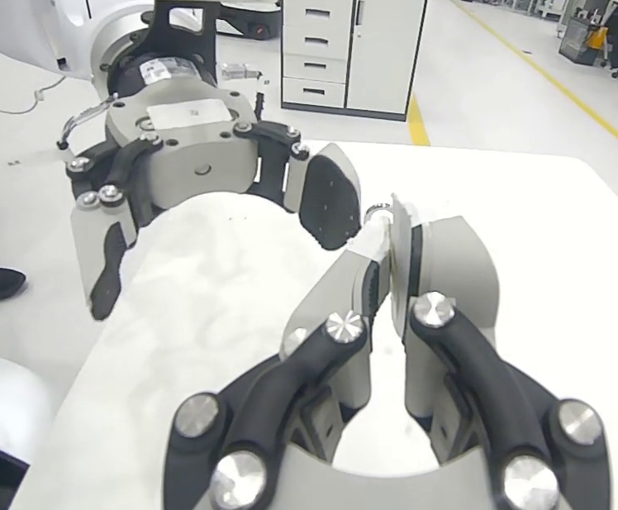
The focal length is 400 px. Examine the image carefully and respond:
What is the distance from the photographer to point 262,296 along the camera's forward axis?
0.376 m

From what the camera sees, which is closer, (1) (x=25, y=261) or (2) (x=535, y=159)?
(2) (x=535, y=159)

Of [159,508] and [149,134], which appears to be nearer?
[149,134]

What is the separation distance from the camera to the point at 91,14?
257mm

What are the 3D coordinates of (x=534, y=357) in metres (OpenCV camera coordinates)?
(0.192, 0.087, 0.322)

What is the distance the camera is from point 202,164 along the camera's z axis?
0.696 ft

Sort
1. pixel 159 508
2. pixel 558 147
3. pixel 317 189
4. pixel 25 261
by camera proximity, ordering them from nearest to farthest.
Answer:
pixel 317 189 → pixel 159 508 → pixel 25 261 → pixel 558 147

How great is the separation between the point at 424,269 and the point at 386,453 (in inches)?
8.40

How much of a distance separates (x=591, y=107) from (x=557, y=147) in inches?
38.36

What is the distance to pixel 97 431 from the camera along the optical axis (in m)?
0.290

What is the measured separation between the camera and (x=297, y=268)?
403 millimetres

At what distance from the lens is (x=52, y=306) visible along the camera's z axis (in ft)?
4.047

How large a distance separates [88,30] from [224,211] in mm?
240

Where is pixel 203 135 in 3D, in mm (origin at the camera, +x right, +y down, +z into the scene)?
(-53, -62, 206)

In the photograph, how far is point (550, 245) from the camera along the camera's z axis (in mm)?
432

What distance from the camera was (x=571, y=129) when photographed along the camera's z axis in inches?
95.10

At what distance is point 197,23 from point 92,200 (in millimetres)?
124

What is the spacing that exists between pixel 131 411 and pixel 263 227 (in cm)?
21.7

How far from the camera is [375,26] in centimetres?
181.9

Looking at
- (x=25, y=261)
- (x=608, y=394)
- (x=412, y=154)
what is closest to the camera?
(x=608, y=394)

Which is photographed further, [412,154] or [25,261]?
[25,261]

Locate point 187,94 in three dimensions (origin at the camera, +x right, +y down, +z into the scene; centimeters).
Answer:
(-6.6, -8.9, 22.2)

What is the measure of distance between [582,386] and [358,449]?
0.188 m
